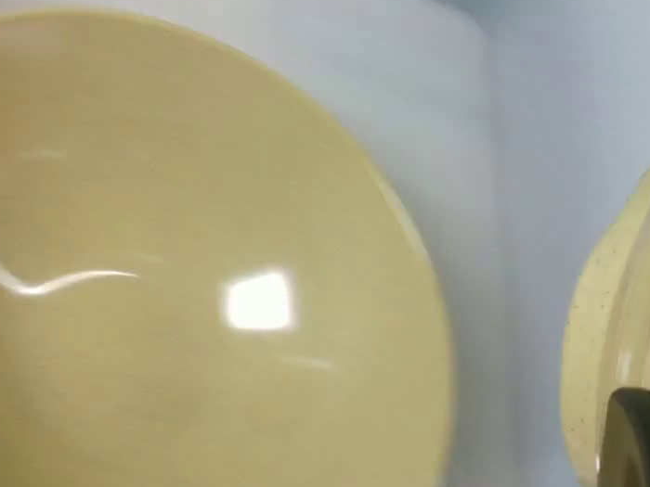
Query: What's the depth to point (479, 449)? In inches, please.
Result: 16.6 in
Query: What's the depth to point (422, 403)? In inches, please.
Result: 13.1 in
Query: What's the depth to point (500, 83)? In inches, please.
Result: 20.6 in
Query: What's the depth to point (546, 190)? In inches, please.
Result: 18.6 in
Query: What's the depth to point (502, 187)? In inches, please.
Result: 19.4 in
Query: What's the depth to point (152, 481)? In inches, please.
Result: 12.5 in
